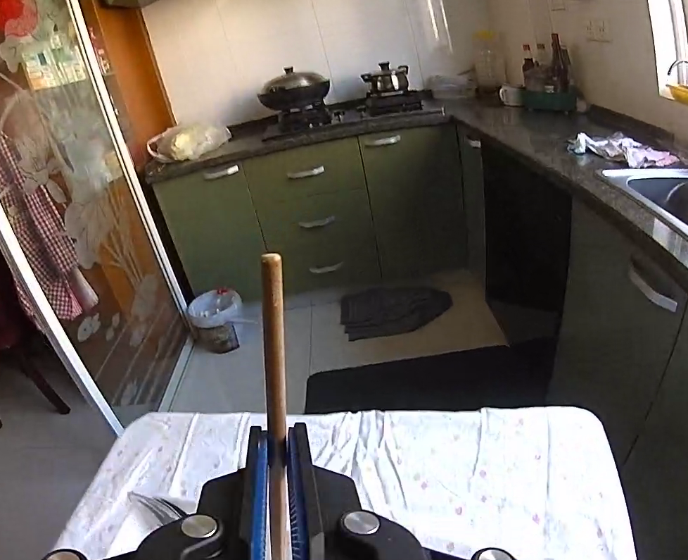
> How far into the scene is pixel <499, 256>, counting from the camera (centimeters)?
roughly 146 cm
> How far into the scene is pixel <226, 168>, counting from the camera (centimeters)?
roughly 167 cm
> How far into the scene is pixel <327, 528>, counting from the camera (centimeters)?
roughly 8 cm
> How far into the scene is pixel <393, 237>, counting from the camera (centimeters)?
roughly 187 cm
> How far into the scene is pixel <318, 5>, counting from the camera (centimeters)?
roughly 183 cm
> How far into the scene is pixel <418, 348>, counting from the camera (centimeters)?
roughly 166 cm
